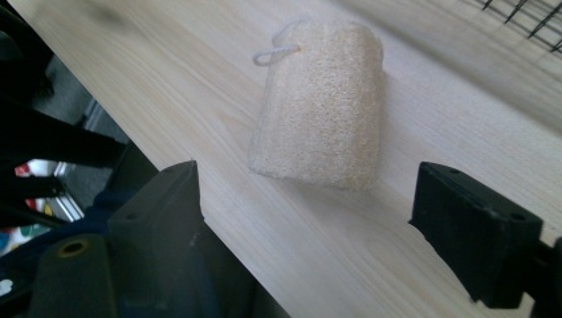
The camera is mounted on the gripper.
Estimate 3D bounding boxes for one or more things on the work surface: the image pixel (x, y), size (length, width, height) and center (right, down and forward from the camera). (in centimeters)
beige loofah sponge: [318, 125], [7.4, 5.4, 6.5], [2.6, -2.6, 15.5] cm

